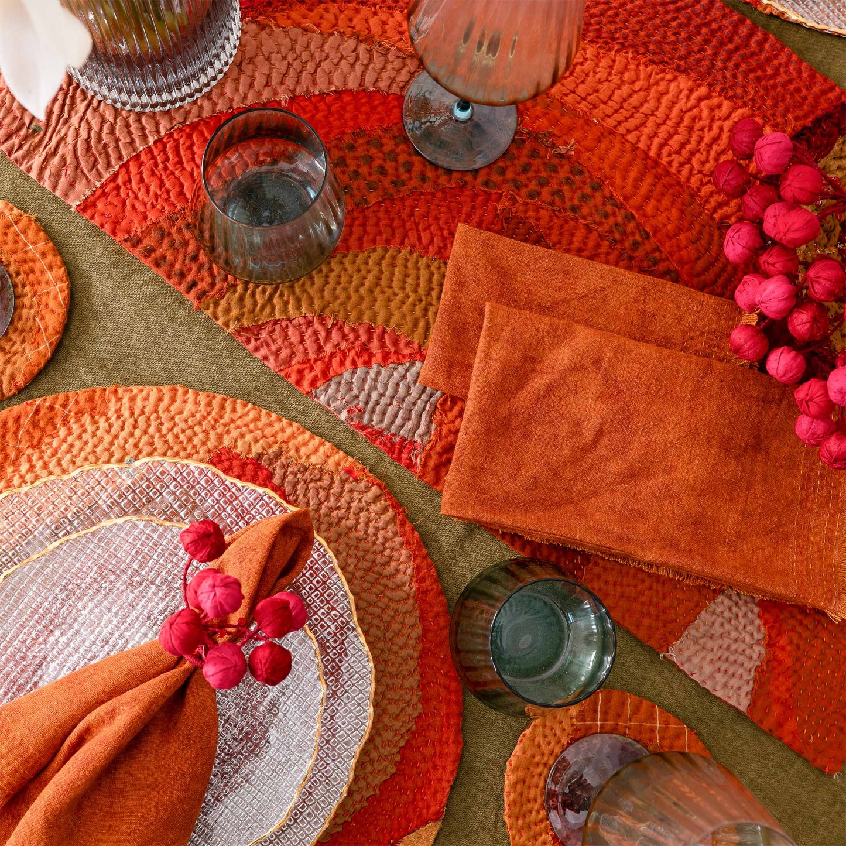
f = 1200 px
What distance separates the red fabric pomegranate ball near 791,224 from the camera?
Answer: Approximately 65.5 centimeters.
Looking at the picture, what's the actual width of the clear wine glass near 268,198?
Answer: Probably around 8.8 centimeters.
width of the red fabric pomegranate ball near 791,224?
Answer: It's about 3.1 centimeters across.
Estimate the cluster of pink berries near 211,625's real width, not how big it looks in the image.
Answer: 8.8 centimeters wide.
I want to know how far the orange linen napkin near 564,298 is from the camera.
Answer: It's about 73.4 centimeters away.
